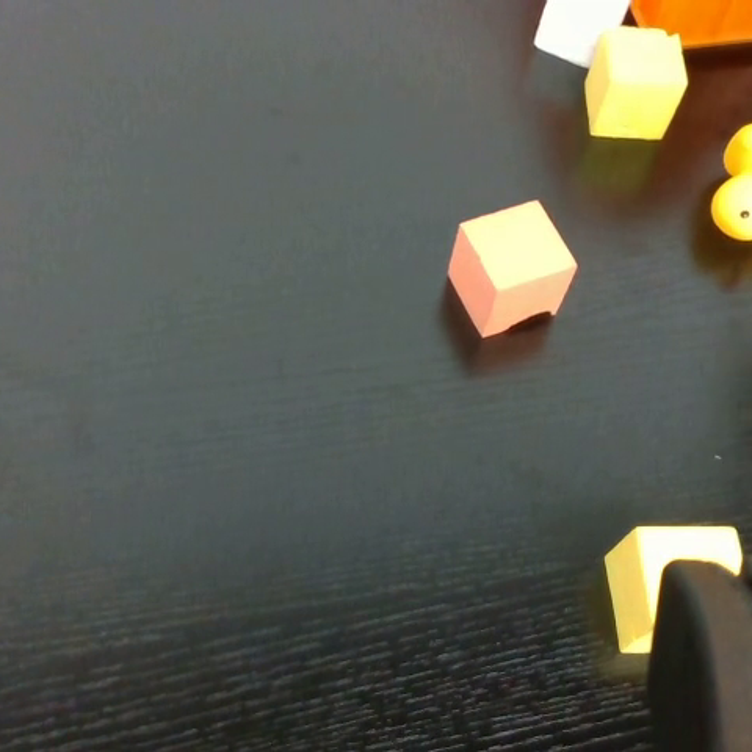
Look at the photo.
The side of the image the yellow cube @ column 638, row 79 must move toward to reach the orange cube @ column 513, row 267 is the left.
For the small white block @ column 572, row 24 to be centred across the width of the image, it must move to the left.
Sliding the orange cube @ column 513, row 267 over to the yellow cube @ column 638, row 79 would move it in the image in this vertical direction: up.
The vertical direction in the picture that takes the orange cube @ column 513, row 267 to the small white block @ column 572, row 24 is up.
